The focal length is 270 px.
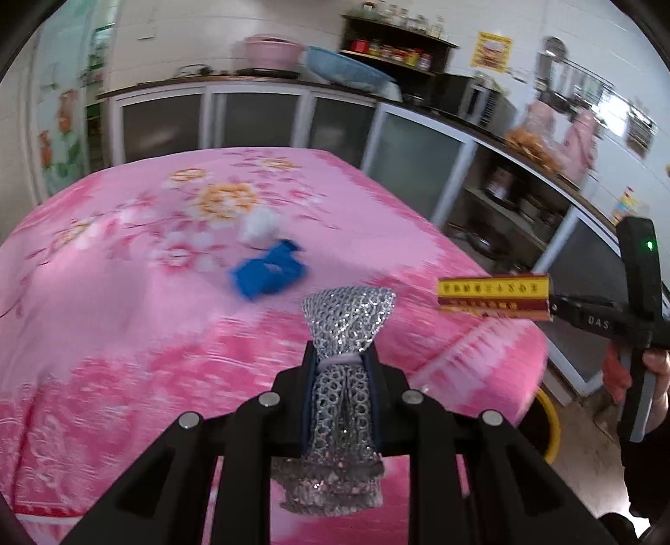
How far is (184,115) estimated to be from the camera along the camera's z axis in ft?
2.714

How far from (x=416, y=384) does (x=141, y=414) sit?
223mm

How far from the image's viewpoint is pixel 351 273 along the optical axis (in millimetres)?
312

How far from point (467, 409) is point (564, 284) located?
1001 mm

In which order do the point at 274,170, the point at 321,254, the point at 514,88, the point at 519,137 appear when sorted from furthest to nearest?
the point at 514,88, the point at 519,137, the point at 274,170, the point at 321,254

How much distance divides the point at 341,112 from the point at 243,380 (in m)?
1.445

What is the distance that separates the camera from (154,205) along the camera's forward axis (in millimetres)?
328

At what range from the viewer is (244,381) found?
0.592ft

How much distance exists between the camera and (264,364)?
0.196 meters

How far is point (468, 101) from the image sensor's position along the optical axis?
980 mm

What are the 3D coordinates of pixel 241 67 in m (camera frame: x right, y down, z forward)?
(-0.546, -1.201, 1.125)

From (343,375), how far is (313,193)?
413 millimetres

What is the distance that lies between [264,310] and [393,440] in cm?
19.7

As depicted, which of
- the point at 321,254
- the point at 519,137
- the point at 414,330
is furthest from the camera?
the point at 519,137

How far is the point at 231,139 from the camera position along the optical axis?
103.4cm

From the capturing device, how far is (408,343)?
0.809 ft

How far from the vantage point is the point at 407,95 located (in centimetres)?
154.4

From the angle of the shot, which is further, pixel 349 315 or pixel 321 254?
pixel 321 254

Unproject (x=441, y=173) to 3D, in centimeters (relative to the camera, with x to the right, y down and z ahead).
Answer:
(50.9, -47.9, 113.8)

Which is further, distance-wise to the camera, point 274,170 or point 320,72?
point 320,72

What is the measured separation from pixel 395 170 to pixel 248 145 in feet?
2.580

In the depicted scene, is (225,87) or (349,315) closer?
(349,315)

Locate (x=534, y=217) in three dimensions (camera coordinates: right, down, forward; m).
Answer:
(1.025, -0.293, 1.057)
